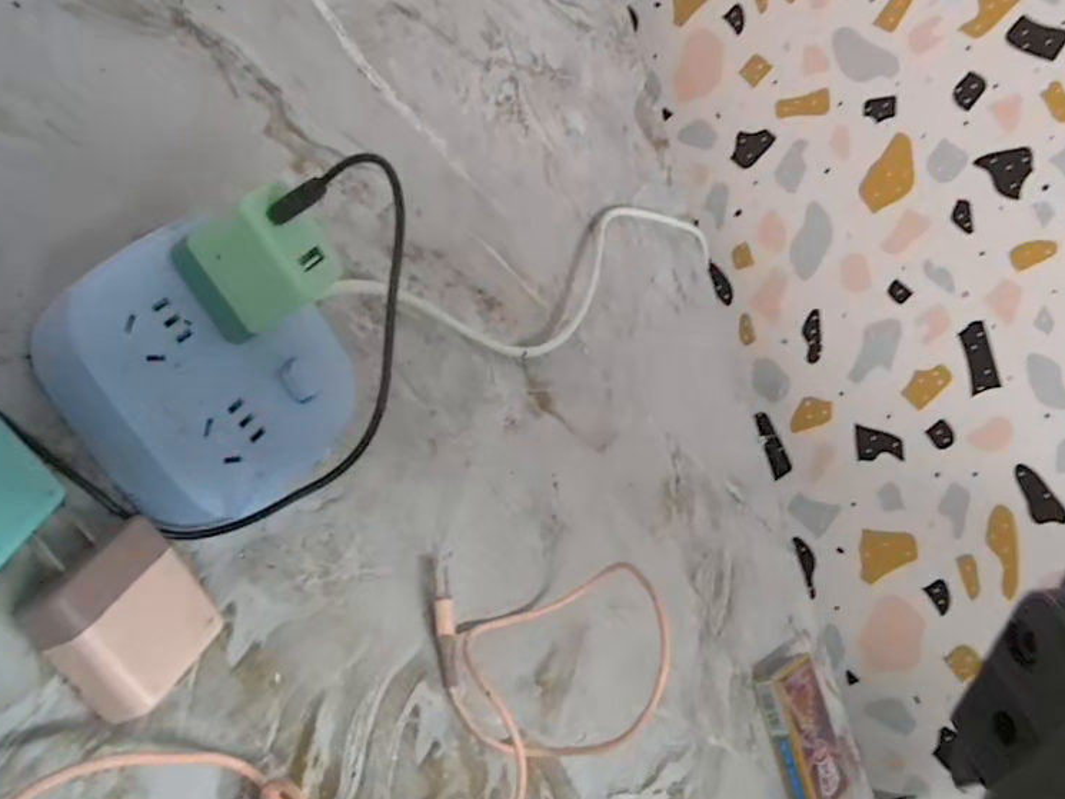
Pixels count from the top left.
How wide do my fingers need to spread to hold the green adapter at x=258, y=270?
5.0 centimeters.
